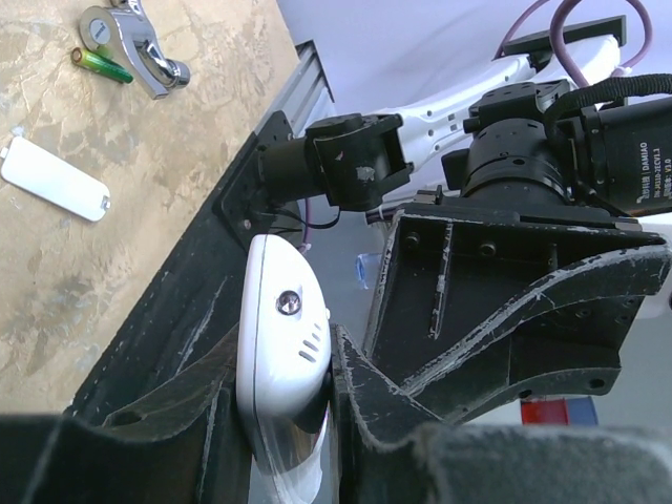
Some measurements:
Could you tell me how far apart the surface at <62, 366> and the surface at <531, 364> really are (centimeters)?
=> 24.4
Could you tell me how far apart the surface at <125, 316> and the surface at <80, 106> really are (centimeters)?
=> 13.8
Could you tell me how far apart the surface at <48, 197> and the surface at <643, 255> really are (centimeters)?
=> 28.6
Report the depth value at the surface at <48, 197>. I need it in centimeters.
=> 24.8
Which is more close to camera, the surface at <531, 364> or the surface at <62, 366>?
=> surface at <531, 364>
From this vantage point, how far off is the surface at <125, 316> (centimeters)?
=> 29.0
What depth does the camera see the surface at <80, 106> at (centimeters)?
=> 28.0
